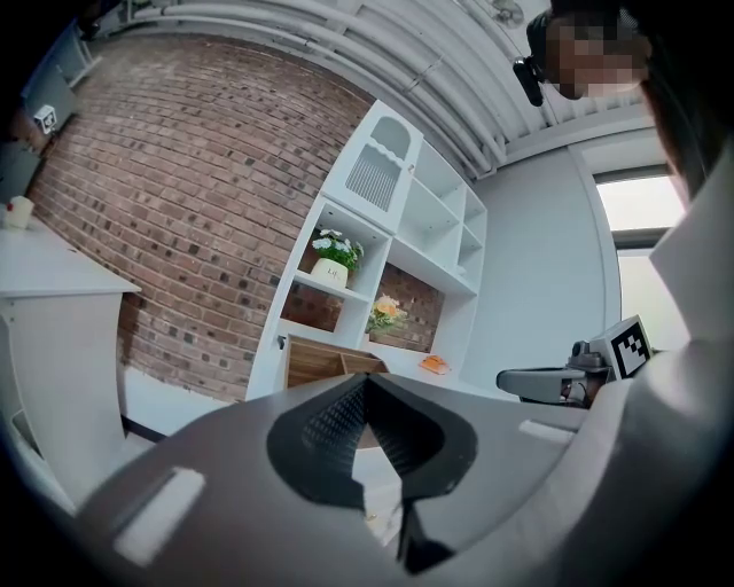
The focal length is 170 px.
> Which one's nearer, point (426, 320) or the box at (321, 360)?
box at (321, 360)
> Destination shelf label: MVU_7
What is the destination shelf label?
The destination shelf label is MVU_7.
> Which of the two, point (288, 212) or point (504, 179), is further from the camera?
point (504, 179)
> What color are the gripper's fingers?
Black
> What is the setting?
Indoor room with white furniture
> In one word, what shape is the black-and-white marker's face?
Square
